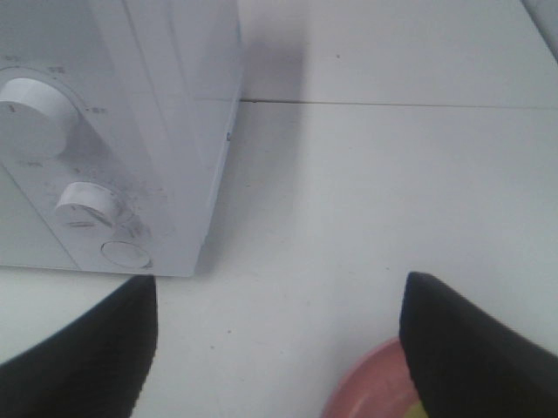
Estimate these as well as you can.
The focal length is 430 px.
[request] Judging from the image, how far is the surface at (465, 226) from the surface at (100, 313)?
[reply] 36.3 cm
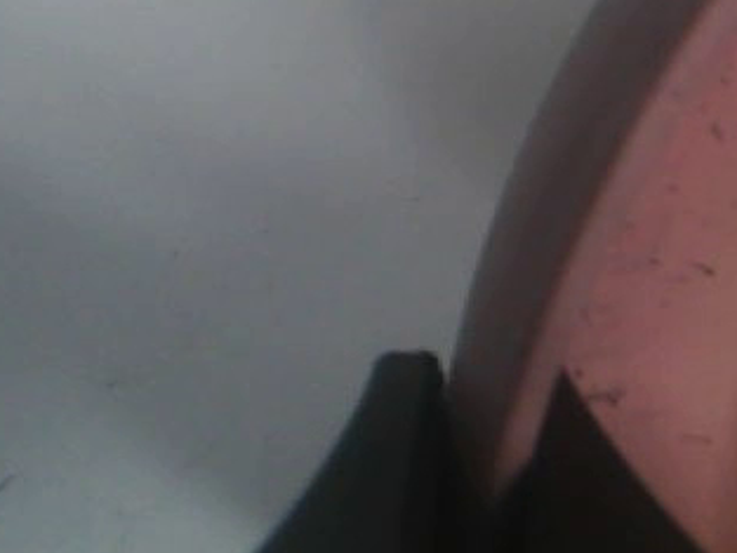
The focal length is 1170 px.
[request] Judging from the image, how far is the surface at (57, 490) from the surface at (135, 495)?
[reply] 1.6 cm
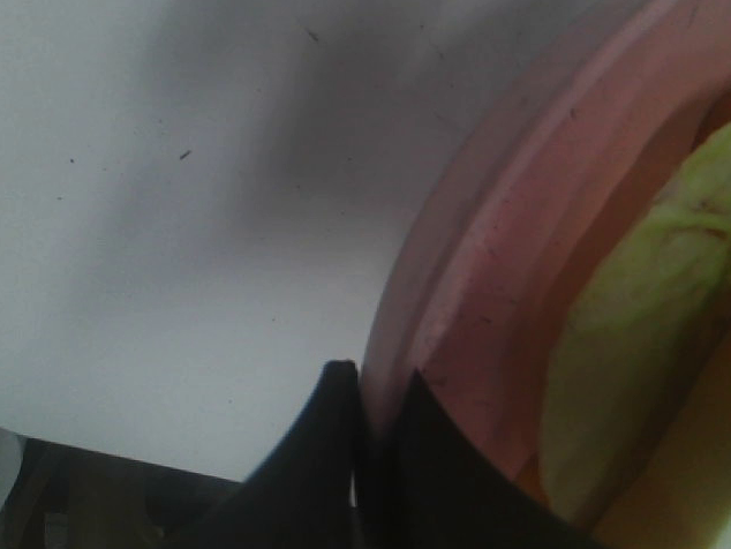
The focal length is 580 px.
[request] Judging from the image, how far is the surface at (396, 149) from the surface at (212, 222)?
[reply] 6.8 cm
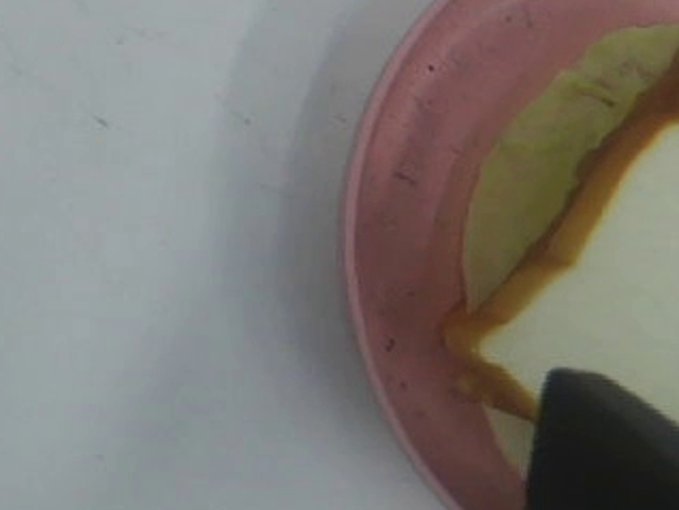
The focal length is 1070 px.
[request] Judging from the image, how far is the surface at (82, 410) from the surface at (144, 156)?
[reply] 7.9 cm
